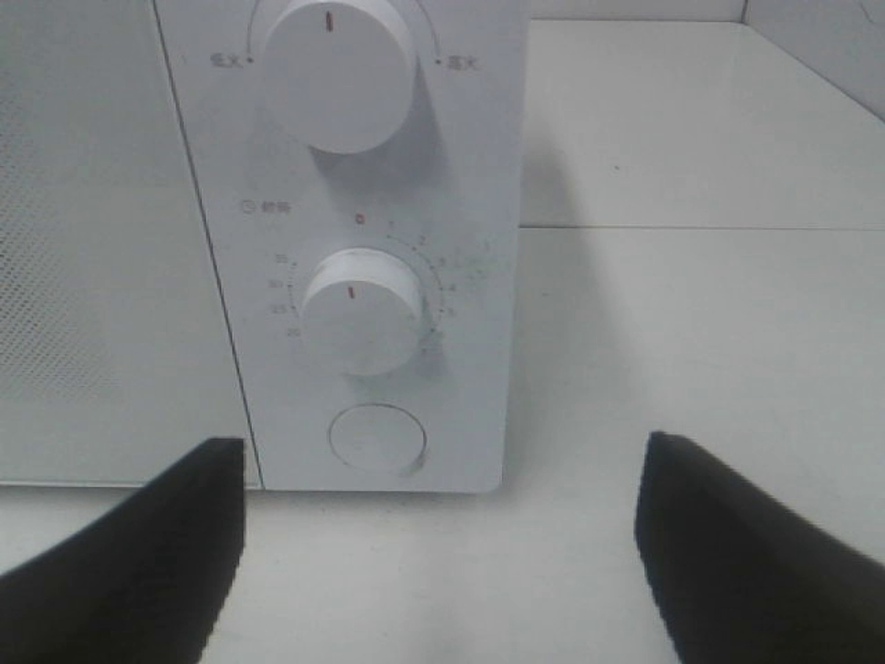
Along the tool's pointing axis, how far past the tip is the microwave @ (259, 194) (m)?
About 0.100 meters along the axis.
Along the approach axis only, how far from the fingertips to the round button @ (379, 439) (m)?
Close to 0.120 meters.
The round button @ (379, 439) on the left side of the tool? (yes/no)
Yes
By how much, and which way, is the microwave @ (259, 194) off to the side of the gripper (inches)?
Maybe 2.0 inches to the left.
